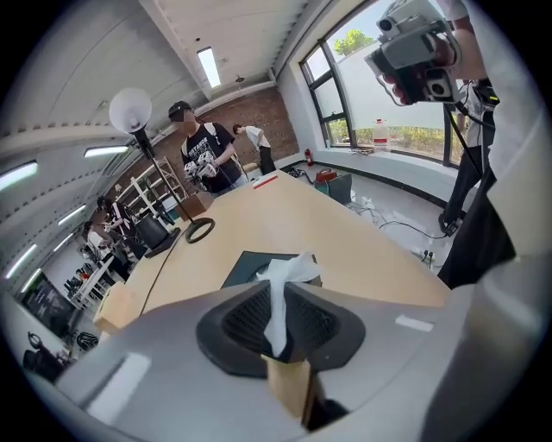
Could you check if the spot at pixel 311,135 is closer to the camera than 4 metres?
Yes.
Camera-to-spot at pixel 161,233 range (m)? Reply in plain English.
The spot at pixel 161,233 sits 0.54 metres from the camera.
Is the spot at pixel 223,116 nearer to the camera than the spot at pixel 255,248, or the other way round? Reply in plain English.
Checking the spot at pixel 255,248 against the spot at pixel 223,116, the one with less depth is the spot at pixel 255,248.
Measure how far the spot at pixel 161,233 and the spot at pixel 255,248 are from each other. I need it in m. Reply in plain English.
A straight line from the spot at pixel 161,233 to the spot at pixel 255,248 would be 0.58 metres long.
Range to the spot at pixel 315,146 (m)? Reply in plain English.
As far as I can tell, the spot at pixel 315,146 is 2.98 metres from the camera.
Determine the distance from the spot at pixel 311,211 to the spot at pixel 223,116. I need it in m. Reply in plain English.
The vector from the spot at pixel 311,211 to the spot at pixel 223,116 has a length of 4.22 metres.
